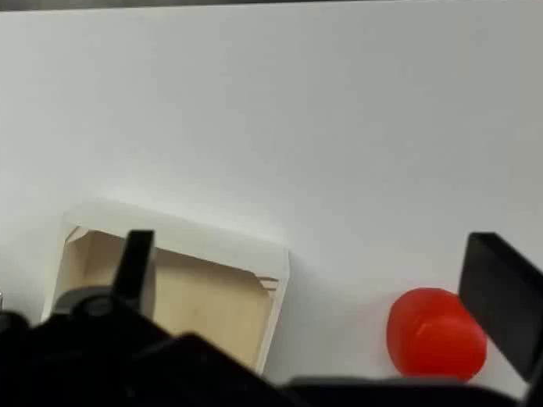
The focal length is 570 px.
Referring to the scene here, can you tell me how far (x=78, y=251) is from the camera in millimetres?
342

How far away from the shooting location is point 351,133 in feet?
1.20

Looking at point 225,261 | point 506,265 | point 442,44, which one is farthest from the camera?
point 442,44

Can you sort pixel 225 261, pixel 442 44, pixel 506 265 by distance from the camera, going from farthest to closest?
pixel 442 44, pixel 225 261, pixel 506 265

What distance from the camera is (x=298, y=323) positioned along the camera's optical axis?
388 millimetres

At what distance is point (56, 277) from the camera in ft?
1.05

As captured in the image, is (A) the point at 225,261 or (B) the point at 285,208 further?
(B) the point at 285,208

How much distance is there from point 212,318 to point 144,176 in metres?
0.11

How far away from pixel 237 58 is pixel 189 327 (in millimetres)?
181

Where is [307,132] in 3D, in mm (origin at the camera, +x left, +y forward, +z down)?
(-22, 367, -45)

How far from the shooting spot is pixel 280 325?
388 millimetres

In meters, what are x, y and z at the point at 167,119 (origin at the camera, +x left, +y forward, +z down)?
(0.068, 0.366, -0.054)

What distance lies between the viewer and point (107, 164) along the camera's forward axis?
371 millimetres

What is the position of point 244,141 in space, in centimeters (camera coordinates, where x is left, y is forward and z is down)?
(1.8, 36.8, -4.0)

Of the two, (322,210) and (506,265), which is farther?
(322,210)

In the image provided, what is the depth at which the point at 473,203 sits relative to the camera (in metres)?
0.37

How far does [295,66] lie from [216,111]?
0.06 metres

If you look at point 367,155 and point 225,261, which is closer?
point 225,261

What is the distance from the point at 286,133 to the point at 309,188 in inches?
1.52

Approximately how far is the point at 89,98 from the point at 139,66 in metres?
0.04

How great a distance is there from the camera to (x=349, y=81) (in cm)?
36.1

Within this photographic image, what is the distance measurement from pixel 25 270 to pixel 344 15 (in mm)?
271

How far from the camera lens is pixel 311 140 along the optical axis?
367 mm
